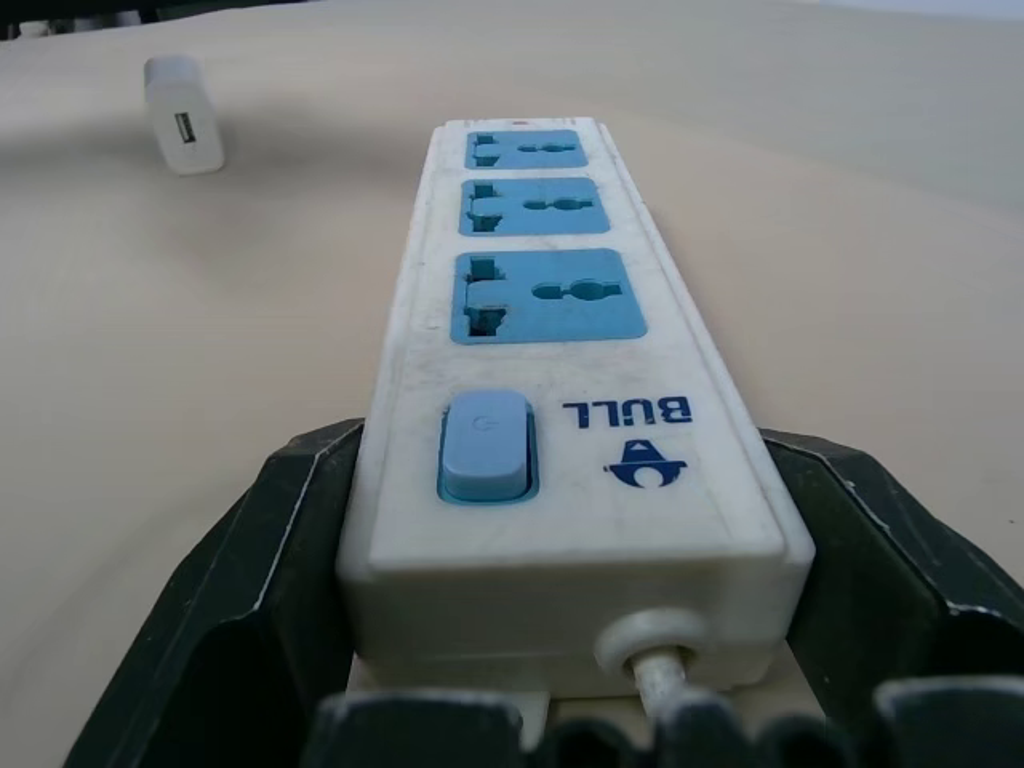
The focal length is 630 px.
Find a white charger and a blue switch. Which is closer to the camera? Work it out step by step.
White charger: pixel (186, 138), depth ≈ 26.7 cm
Blue switch: pixel (484, 445), depth ≈ 7.7 cm
Comparison: 7.7 < 26.7
Answer: blue switch
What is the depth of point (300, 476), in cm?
6.9
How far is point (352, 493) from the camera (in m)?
0.076
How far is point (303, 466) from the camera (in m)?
0.071
